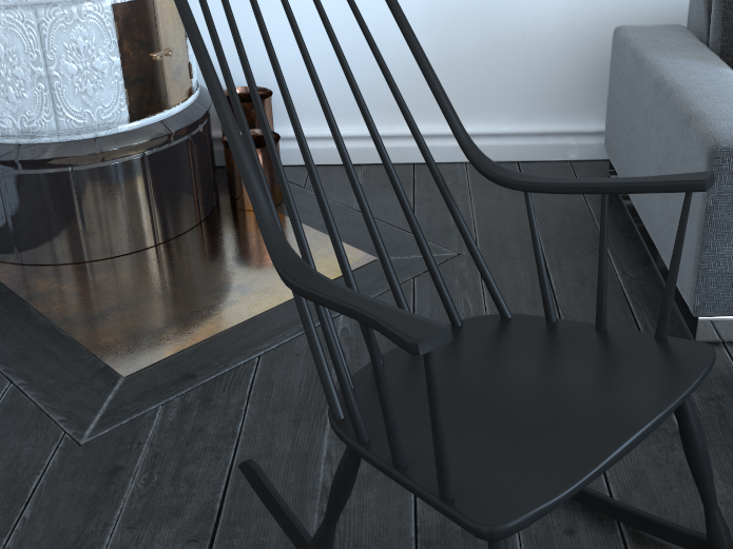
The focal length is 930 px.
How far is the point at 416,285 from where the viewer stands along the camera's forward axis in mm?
2350

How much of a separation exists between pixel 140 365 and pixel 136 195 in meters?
0.60

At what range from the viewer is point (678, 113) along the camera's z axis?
6.71 ft

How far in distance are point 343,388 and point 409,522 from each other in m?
0.48

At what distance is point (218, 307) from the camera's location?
90.1 inches

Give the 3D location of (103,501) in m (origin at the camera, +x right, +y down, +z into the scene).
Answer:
(-0.46, 0.40, 1.71)

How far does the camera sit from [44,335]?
222 cm

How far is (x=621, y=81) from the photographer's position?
2600 millimetres

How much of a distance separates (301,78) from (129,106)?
0.70 metres

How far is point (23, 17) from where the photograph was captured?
2235 millimetres

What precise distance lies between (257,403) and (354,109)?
1.35m

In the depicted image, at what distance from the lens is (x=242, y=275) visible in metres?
2.43

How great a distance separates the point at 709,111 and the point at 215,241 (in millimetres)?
1353

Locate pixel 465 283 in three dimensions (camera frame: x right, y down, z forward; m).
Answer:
(0.25, 0.02, 2.34)

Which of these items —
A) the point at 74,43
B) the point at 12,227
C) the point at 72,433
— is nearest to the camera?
the point at 72,433

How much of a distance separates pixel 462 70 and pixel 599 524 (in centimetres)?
173

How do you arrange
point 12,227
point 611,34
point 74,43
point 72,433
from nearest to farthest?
point 72,433 → point 74,43 → point 12,227 → point 611,34

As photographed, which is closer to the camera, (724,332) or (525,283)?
(724,332)

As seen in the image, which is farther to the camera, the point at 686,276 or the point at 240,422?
the point at 686,276

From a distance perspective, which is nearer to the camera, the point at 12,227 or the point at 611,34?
the point at 12,227

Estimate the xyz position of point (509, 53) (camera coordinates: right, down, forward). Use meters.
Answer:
(0.46, -0.70, 2.90)

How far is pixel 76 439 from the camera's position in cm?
187

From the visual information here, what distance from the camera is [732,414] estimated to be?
1828 millimetres
